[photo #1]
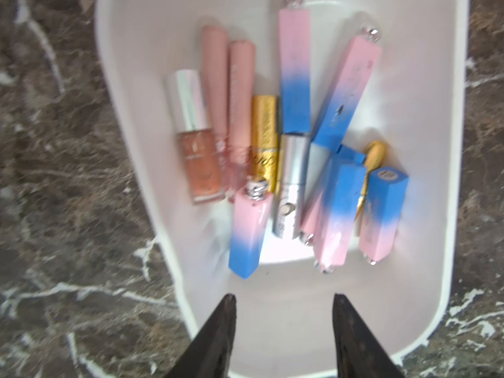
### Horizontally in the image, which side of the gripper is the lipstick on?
right

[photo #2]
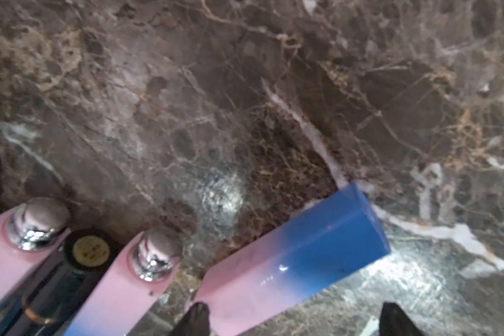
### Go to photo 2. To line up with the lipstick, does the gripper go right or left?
left

